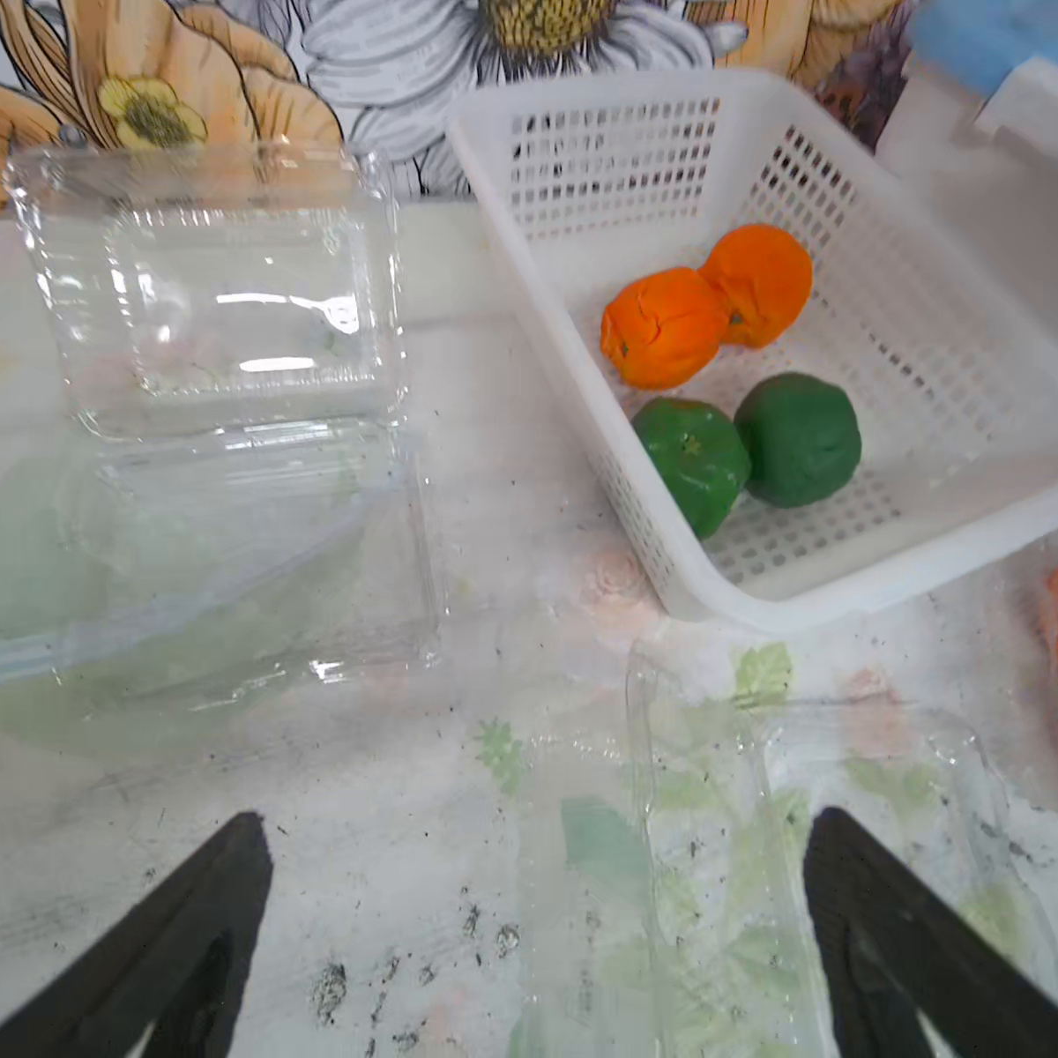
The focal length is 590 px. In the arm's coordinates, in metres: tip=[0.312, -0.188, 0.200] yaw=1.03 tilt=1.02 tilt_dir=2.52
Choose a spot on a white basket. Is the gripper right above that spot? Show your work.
White basket: at (613, 170)
Where the gripper would land: (487, 877)
Error right in the picture ≈ 0.067 m
Error up in the picture ≈ 0.404 m
Picture right, in the arm's axes = (cos(yaw), sin(yaw)) = (cos(1.03), sin(1.03)) = (0.515, 0.857)
Picture up, in the arm's axes = (-sin(yaw), cos(yaw)) = (-0.857, 0.515)
Move = error right × picture right + error up × picture up = 0.067 × (0.515, 0.857) + 0.404 × (-0.857, 0.515) = (-0.312, 0.265) m
New position = tip + move = (0.312, -0.188) + (-0.312, 0.265) = (0.000, 0.077) m
Length of the move = √((-0.312)² + 0.265²) = 0.409 m
Lined up (within 0.02 m)? 0.409 ≥ 0.02, so no
